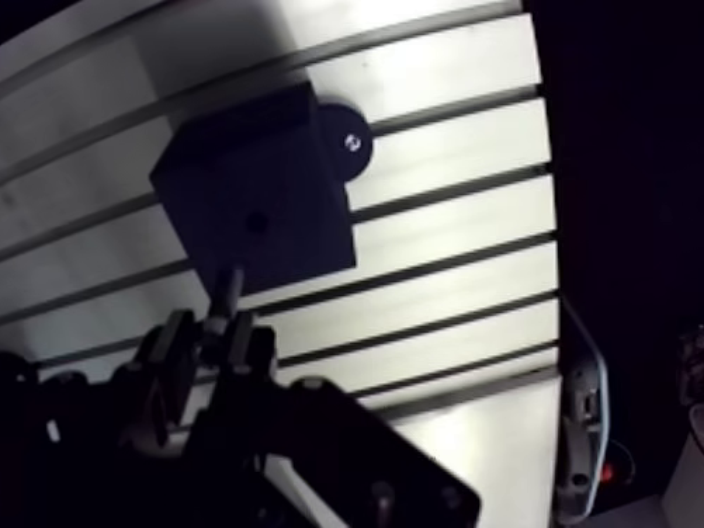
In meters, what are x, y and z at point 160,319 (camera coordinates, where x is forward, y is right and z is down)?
(0.354, -0.131, 0.038)

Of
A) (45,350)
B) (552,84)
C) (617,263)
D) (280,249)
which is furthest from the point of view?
(617,263)

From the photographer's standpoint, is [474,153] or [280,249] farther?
[474,153]

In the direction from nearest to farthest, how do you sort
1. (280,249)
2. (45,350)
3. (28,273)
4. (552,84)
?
(280,249) < (28,273) < (45,350) < (552,84)

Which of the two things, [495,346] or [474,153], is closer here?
[474,153]

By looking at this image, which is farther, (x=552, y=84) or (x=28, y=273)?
(x=552, y=84)

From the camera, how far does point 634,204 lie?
4.773 feet

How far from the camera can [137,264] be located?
326 millimetres

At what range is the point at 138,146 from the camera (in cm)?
28.3

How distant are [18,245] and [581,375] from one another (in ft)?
1.44

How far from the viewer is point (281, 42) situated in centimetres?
25.8

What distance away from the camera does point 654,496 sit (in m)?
2.49

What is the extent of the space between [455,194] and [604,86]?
3.870ft

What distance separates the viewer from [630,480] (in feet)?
7.74

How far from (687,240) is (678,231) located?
0.07 m

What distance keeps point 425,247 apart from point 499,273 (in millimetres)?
58

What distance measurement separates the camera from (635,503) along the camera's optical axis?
8.232 ft

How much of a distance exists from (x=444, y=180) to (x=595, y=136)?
1217mm

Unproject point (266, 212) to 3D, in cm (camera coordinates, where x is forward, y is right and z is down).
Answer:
(23.6, -3.8, -2.3)

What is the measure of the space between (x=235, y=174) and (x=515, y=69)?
16.4cm

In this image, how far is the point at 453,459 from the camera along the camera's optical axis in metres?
0.45

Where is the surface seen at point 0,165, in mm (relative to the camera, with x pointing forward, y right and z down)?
(276, -215, -63)

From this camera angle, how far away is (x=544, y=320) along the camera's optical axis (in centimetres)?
37.9
